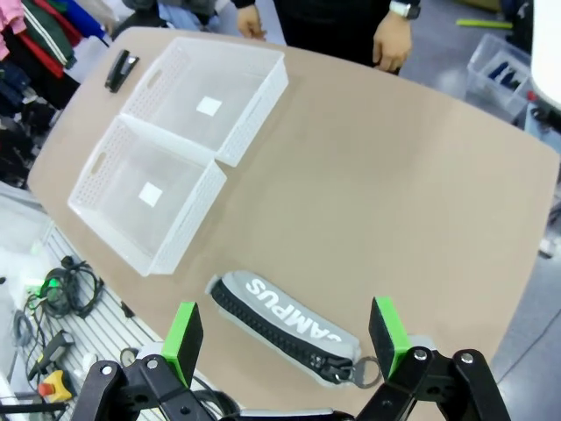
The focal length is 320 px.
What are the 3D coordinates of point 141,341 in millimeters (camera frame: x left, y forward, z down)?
(321, 648, 288)

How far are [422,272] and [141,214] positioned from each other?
0.50m

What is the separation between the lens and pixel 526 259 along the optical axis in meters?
0.36

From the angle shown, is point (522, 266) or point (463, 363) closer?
point (463, 363)

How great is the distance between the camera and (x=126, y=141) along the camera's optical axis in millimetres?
612

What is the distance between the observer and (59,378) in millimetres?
638

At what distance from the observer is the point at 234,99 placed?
22.91 inches

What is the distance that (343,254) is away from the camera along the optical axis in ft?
1.46

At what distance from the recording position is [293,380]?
1.358ft

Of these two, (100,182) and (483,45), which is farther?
(483,45)

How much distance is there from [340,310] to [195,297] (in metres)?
0.23

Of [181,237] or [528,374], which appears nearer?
[181,237]

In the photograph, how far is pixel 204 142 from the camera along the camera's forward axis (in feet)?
1.89

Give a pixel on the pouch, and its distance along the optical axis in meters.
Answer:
[271, 309], 0.407 meters

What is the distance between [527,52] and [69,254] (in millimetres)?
2230

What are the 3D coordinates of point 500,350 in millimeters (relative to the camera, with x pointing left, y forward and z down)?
(-917, 1018, 557)

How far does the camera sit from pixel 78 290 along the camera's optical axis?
75.1 centimetres

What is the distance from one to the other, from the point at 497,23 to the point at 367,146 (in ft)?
6.12
